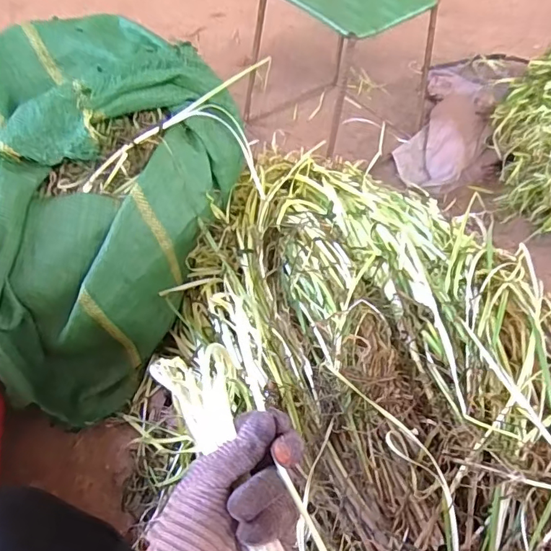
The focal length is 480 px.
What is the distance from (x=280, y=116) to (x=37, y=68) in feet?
2.14

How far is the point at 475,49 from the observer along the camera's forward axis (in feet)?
5.16

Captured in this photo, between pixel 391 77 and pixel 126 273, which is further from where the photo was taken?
pixel 391 77

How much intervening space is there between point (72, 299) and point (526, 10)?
1.84 meters

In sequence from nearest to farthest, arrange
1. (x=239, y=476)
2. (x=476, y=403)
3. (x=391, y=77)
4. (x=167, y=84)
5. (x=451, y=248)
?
1. (x=239, y=476)
2. (x=476, y=403)
3. (x=451, y=248)
4. (x=167, y=84)
5. (x=391, y=77)

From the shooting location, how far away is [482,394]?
50.1 centimetres

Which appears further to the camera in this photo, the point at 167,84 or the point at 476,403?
the point at 167,84

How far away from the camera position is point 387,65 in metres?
1.51

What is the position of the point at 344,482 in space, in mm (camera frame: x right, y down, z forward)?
(76, 231, 497)

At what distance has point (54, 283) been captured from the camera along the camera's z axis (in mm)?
637

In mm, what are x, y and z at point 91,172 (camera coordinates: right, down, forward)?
(-242, -127, 658)

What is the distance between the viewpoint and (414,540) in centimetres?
45.8

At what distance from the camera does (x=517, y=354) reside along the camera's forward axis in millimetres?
554

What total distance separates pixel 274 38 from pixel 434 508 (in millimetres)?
1430

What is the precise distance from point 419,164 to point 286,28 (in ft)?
2.29

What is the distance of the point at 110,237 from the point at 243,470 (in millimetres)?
444

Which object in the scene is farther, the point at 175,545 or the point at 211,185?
the point at 211,185

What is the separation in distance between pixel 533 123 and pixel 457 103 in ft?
0.78

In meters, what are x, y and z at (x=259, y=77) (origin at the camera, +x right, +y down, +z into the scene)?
(-0.041, -0.492, 1.336)

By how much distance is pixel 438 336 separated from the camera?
548 mm

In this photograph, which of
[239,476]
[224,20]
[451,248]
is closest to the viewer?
[239,476]

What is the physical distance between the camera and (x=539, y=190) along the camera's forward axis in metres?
0.99

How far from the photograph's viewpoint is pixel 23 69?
0.73 m
